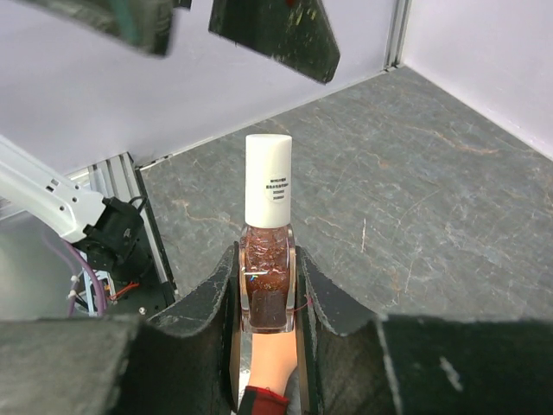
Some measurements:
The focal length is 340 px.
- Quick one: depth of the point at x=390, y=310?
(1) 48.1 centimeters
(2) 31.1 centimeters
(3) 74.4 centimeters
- (1) 48.1 centimeters
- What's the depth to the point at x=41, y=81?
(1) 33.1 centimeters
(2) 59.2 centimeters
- (2) 59.2 centimeters
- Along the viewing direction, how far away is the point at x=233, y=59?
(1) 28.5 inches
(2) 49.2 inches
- (1) 28.5 inches
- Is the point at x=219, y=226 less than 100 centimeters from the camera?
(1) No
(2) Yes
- (2) Yes
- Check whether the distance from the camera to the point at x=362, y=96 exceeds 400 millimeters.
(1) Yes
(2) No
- (1) Yes
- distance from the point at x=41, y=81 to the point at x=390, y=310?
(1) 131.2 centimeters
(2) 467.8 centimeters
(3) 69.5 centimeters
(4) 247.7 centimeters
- (3) 69.5 centimeters
